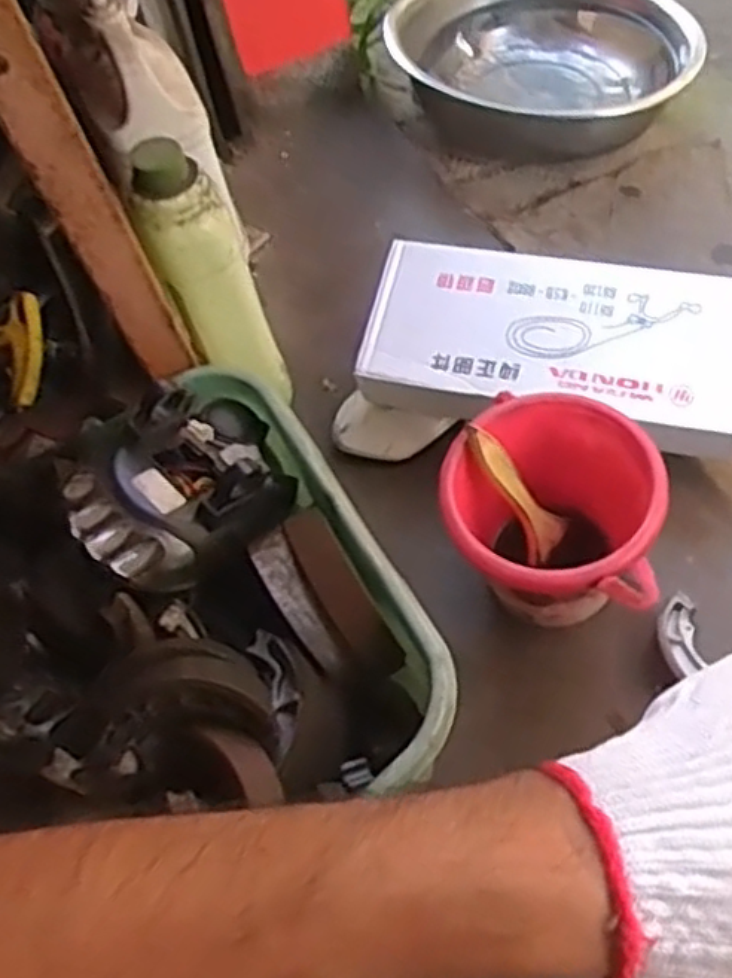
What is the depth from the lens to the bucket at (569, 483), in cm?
66.7
